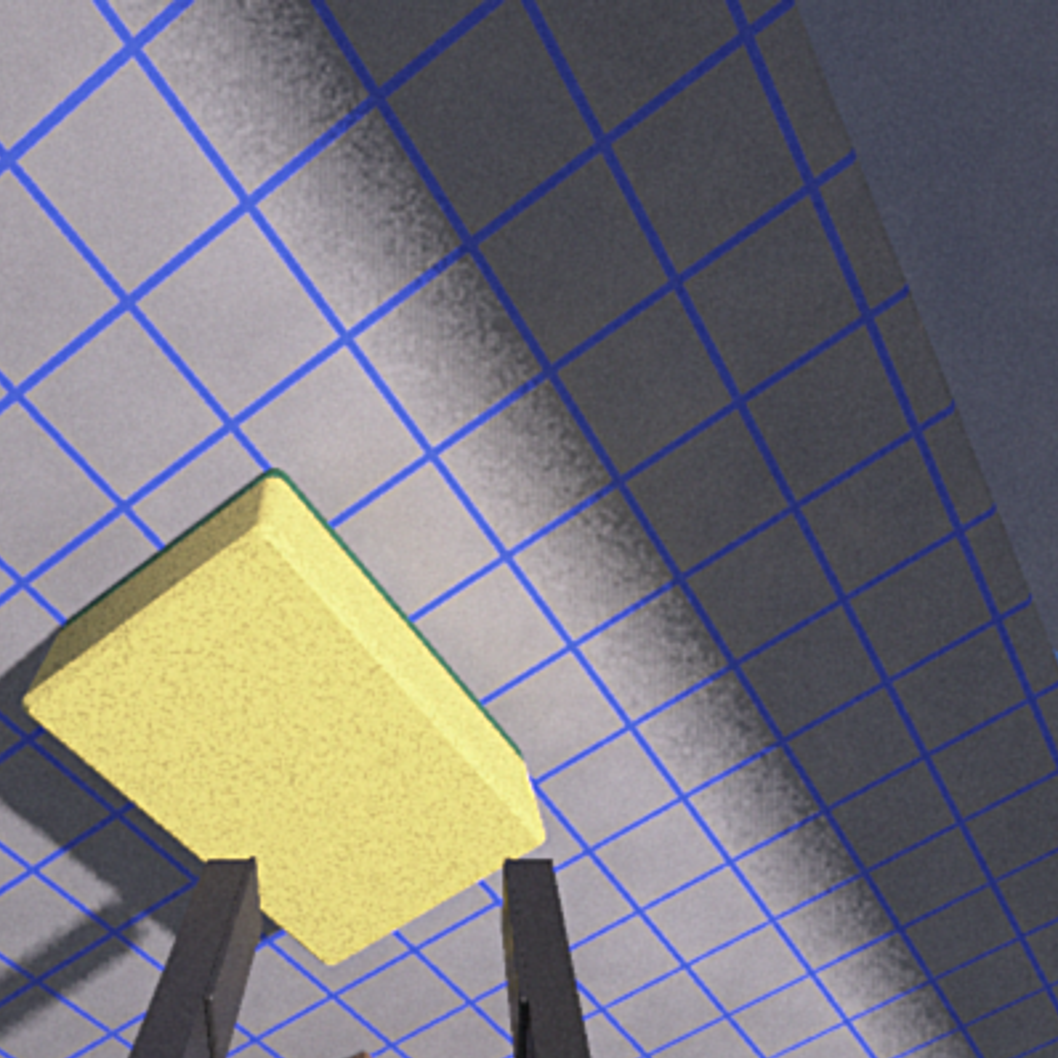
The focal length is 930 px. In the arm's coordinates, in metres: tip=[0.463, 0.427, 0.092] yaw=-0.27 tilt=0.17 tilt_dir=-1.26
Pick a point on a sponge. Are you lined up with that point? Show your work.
Sponge: pixel (291, 724)
Going straight down, the gripper lands at: (371, 722)
Offset right in the image ≈ -0.018 m
Offset up in the image ≈ 0.000 m
Image right, in the arm's axes = (cos(yaw), sin(yaw)) = (cos(-0.27), sin(-0.27)) = (0.964, -0.267)
Image up, in the arm's axes = (-sin(yaw), cos(yaw)) = (0.267, 0.964)
Move = offset right × image right + offset up × image up = -0.018 × (0.964, -0.267) + 0.000 × (0.267, 0.964) = (-0.017, 0.005) m
Goal = tip + move = (0.463, 0.427) + (-0.017, 0.005) = (0.446, 0.432) m
Distance to move = √((-0.017)² + 0.005²) = 0.018 m
Lined up (within 0.02 m)? 0.018 < 0.02, so yes
